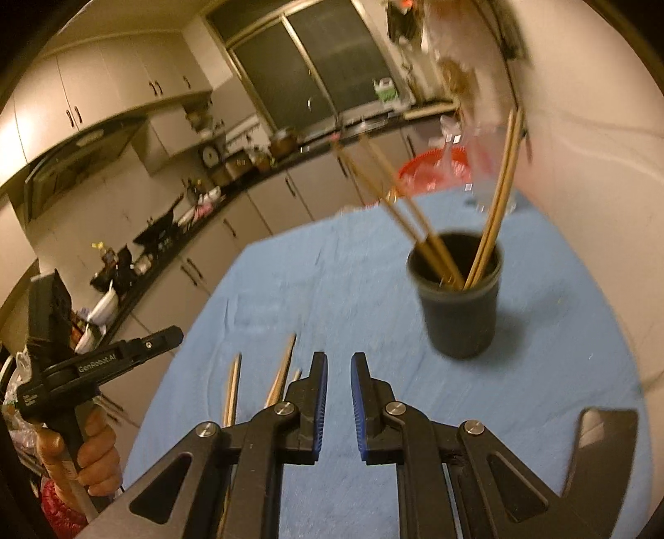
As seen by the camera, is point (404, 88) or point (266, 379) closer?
point (266, 379)

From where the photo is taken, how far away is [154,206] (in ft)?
4.60

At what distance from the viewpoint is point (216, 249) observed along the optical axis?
1.31 metres

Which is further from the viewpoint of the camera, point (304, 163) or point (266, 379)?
point (304, 163)

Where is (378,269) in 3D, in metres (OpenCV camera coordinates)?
(0.064, -0.034, 0.378)

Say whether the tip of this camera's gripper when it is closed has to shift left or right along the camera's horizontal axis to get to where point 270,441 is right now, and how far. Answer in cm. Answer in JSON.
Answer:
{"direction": "left", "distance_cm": 2.0}

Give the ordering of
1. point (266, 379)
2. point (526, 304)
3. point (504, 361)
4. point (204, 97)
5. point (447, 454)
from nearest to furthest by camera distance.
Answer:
point (447, 454), point (504, 361), point (526, 304), point (266, 379), point (204, 97)

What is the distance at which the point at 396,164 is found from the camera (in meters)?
1.29

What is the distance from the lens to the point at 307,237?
1.847ft

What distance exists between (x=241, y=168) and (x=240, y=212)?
309mm

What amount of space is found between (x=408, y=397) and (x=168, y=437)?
35.2cm

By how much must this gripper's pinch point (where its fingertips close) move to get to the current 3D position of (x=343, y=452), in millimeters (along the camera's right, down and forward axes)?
(6, 111, 72)

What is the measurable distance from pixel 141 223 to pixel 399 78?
6.773 ft

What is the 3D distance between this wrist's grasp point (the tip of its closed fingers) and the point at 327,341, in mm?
187

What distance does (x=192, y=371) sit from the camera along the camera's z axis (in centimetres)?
37.6

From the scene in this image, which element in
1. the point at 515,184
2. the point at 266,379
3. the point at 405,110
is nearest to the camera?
the point at 266,379

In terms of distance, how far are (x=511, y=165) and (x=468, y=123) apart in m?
1.10

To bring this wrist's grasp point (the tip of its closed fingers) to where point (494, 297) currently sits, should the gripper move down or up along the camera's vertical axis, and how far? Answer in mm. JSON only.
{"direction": "up", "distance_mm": 33}

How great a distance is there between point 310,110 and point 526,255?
6.653 ft

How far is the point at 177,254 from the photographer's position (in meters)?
1.06

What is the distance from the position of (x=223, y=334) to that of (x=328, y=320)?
0.21m

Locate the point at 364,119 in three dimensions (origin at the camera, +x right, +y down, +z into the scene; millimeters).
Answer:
(202, -1246, 1522)

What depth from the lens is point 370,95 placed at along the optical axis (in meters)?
1.50

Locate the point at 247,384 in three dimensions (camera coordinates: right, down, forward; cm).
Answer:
(-11.8, 12.3, 31.1)

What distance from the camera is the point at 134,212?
1.25 meters

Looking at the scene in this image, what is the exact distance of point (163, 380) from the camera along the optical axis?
0.39m

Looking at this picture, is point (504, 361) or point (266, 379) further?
point (266, 379)
